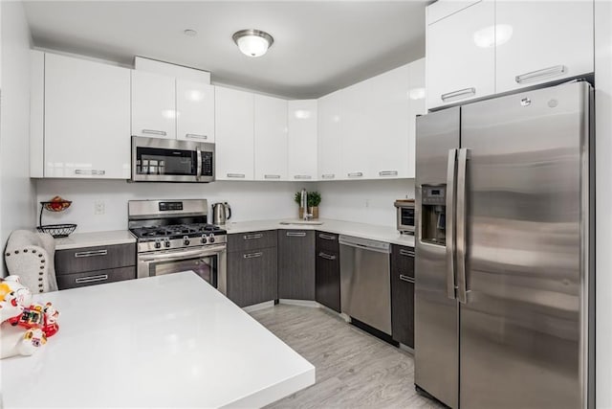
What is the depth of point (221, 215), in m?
3.633
